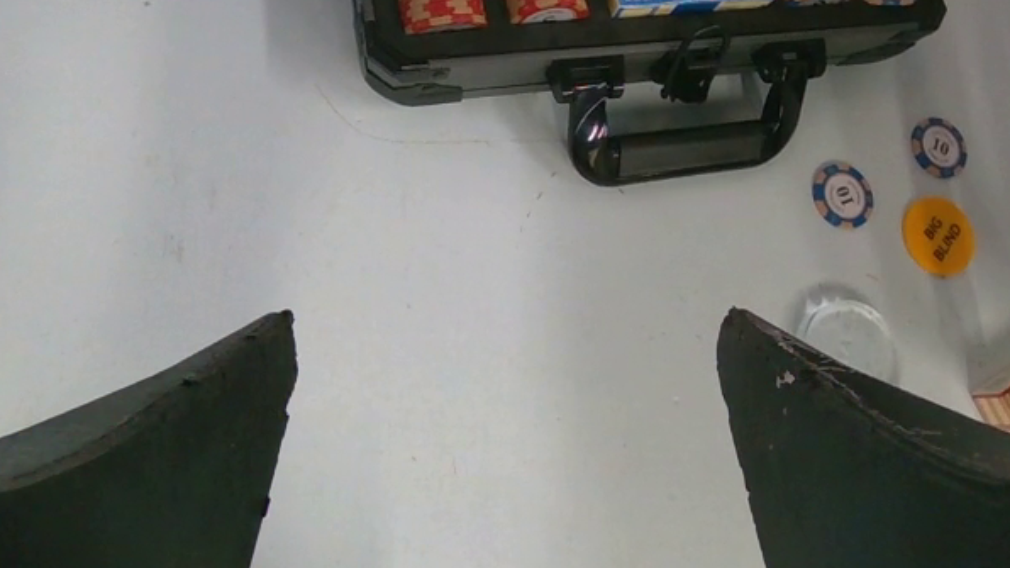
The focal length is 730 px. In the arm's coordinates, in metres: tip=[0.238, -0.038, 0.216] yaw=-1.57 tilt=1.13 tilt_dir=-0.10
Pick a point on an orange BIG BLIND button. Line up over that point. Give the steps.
Orange BIG BLIND button: pixel (937, 233)
Spot straight below the gripper: (412, 382)
Offset right in the picture ~ 0.317 m
Offset up in the picture ~ 0.092 m
Picture right, in the arm's axes = (cos(yaw), sin(yaw)) = (cos(-1.57), sin(-1.57)) = (0.001, -1.000)
Picture up, in the arm's axes = (-sin(yaw), cos(yaw)) = (1.000, 0.001)
Move = offset right * picture right + offset up * picture up = 0.317 * (0.001, -1.000) + 0.092 * (1.000, 0.001) = (0.092, -0.317) m
Goal = tip + move = (0.238, -0.038) + (0.092, -0.317) = (0.330, -0.355) m
Length of the move = sqrt(0.092**2 + (-0.317)**2) = 0.330 m
Lined up already (within 0.02 m)? 0.330 >= 0.02, so no
